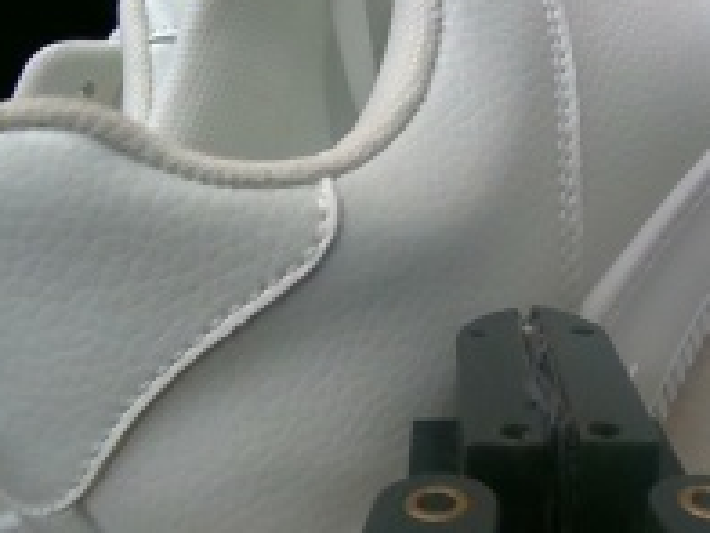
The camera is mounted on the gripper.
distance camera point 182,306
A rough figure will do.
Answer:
9 centimetres
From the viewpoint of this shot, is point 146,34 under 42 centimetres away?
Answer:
yes
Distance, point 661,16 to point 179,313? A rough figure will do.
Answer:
11 centimetres
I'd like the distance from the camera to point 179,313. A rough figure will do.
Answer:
9 centimetres
